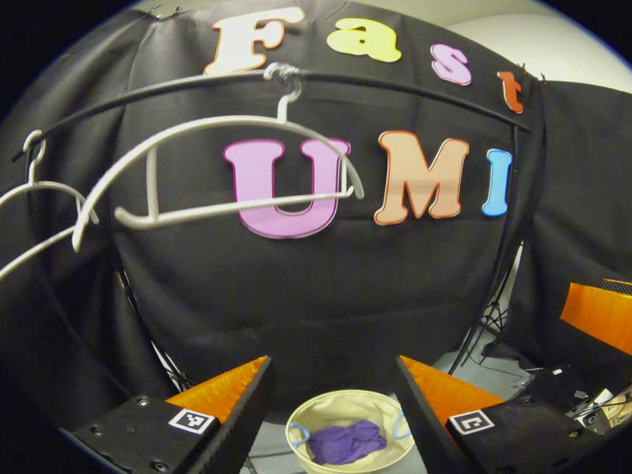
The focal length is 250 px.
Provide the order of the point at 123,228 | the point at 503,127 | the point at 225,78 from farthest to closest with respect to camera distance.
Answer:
the point at 503,127 > the point at 123,228 > the point at 225,78

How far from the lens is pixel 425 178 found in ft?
2.05

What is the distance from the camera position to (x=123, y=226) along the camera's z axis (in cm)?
50.1

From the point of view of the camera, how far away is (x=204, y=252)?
594 mm

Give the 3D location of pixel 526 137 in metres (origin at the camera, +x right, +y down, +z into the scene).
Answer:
(0.785, -0.457, 0.615)

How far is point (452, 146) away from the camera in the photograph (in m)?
0.61

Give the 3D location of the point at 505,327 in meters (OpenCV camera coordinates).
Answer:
(1.104, 0.591, 1.049)

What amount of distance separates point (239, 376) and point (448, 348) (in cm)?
114.0

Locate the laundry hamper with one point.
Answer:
[313,413]

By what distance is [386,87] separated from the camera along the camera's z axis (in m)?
0.23

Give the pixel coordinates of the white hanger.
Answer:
(212, 127)

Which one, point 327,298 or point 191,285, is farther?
point 327,298

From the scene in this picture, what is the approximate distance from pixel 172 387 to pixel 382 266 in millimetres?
853

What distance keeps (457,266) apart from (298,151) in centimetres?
65.4

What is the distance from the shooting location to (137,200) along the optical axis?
0.50 meters

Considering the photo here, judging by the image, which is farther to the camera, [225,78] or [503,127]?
[503,127]

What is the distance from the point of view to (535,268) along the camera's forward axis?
84.5 cm

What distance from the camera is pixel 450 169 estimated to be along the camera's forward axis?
2.074 feet

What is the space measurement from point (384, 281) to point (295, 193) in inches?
15.52

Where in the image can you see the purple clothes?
(346, 442)
